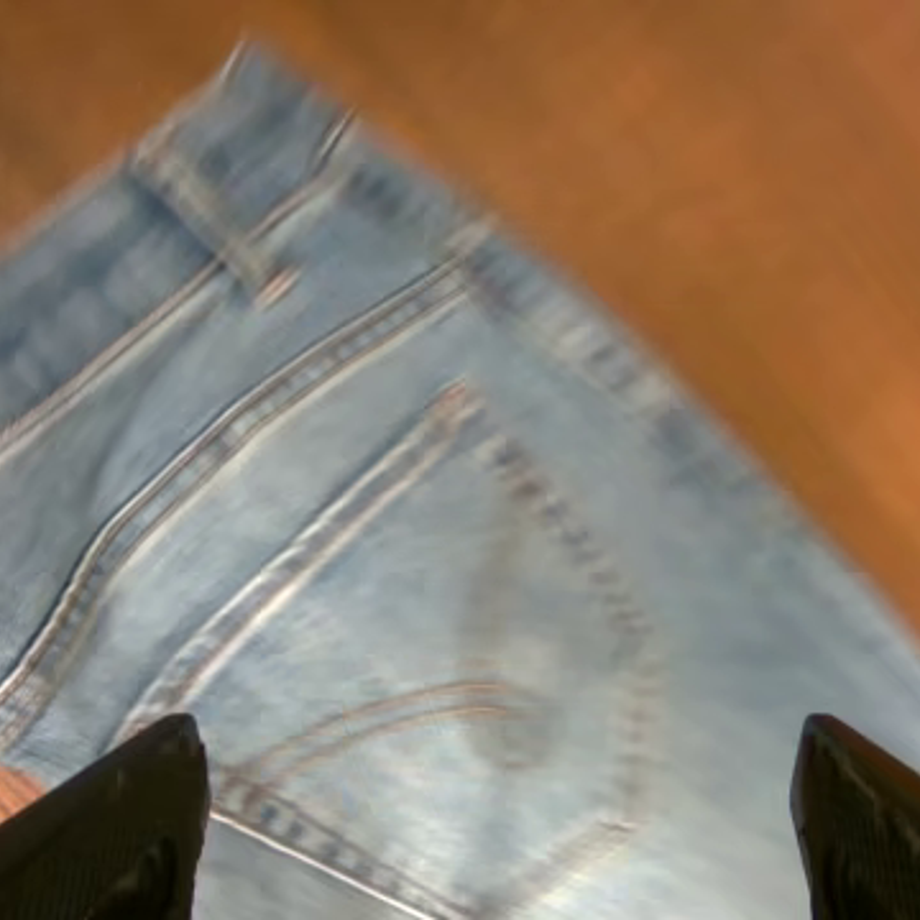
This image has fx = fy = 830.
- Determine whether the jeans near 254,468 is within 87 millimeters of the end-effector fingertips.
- No
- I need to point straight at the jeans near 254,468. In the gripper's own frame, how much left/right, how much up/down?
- Left: 77 millimeters / down: 41 millimeters
